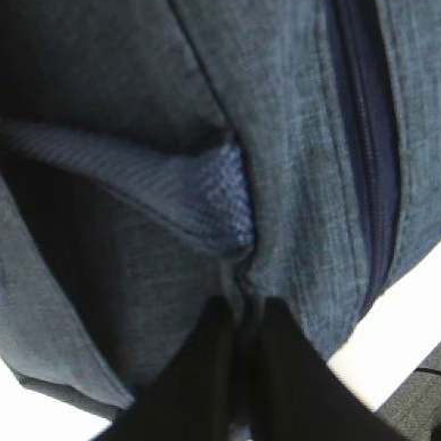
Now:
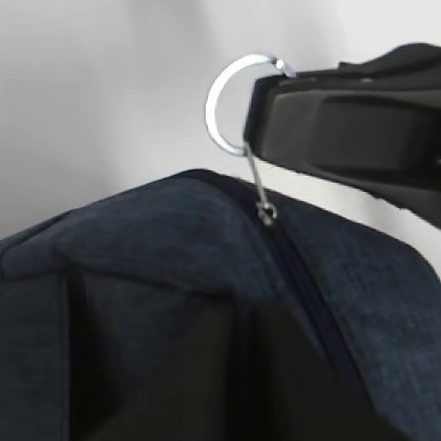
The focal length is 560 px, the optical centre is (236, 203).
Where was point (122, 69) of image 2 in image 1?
out of view
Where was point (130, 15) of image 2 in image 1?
out of view
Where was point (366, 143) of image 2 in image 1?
out of view
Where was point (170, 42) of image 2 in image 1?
out of view
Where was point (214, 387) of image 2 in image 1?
on the gripper
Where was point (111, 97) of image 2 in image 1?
out of view
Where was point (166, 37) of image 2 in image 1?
out of view
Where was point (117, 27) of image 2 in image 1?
out of view
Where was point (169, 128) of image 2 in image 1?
out of view
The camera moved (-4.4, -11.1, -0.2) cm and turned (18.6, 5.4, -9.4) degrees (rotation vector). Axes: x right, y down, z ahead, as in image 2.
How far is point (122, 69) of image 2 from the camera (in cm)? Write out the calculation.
Match in image 1: out of view, so can't triangulate
Depth by eye: about 33.9 cm
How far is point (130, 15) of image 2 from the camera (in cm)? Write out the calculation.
Match in image 1: out of view, so can't triangulate
Depth by eye: about 35.1 cm
